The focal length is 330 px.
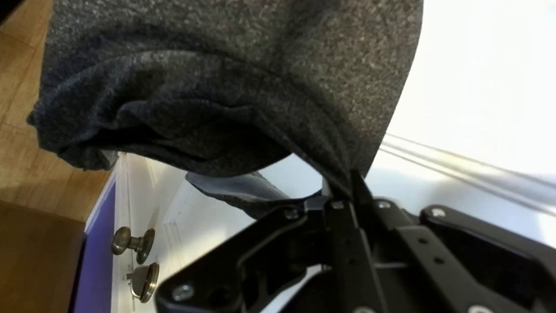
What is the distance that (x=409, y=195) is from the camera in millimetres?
231

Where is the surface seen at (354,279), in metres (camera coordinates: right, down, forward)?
(0.019, 0.030, 0.080)

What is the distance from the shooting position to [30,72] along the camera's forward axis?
48.88 inches

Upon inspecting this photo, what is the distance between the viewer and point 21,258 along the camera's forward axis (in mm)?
1055

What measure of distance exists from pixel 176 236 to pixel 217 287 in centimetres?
52.8

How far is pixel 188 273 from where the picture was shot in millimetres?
92

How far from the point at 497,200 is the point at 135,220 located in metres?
0.83

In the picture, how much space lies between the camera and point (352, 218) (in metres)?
0.12

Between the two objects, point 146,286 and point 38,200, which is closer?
point 146,286

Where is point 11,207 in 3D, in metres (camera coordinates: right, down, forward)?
(-1.027, 0.196, 1.277)

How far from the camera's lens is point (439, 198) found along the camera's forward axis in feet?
0.70

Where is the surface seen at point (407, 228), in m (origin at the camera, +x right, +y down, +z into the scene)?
(0.041, 0.023, 0.104)

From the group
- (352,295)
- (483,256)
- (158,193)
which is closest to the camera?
(352,295)

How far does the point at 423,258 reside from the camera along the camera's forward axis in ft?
0.29

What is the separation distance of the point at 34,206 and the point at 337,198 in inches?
63.03

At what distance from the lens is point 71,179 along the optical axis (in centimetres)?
140.1

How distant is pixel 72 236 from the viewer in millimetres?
1314

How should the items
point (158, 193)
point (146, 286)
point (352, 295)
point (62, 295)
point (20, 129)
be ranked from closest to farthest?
point (352, 295) → point (146, 286) → point (158, 193) → point (62, 295) → point (20, 129)

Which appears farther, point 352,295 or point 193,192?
point 193,192

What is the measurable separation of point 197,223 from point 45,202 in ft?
3.85

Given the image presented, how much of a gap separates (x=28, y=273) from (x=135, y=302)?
69.4 centimetres

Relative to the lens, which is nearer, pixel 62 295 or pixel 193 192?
pixel 193 192

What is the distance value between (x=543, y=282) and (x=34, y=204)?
65.45 inches
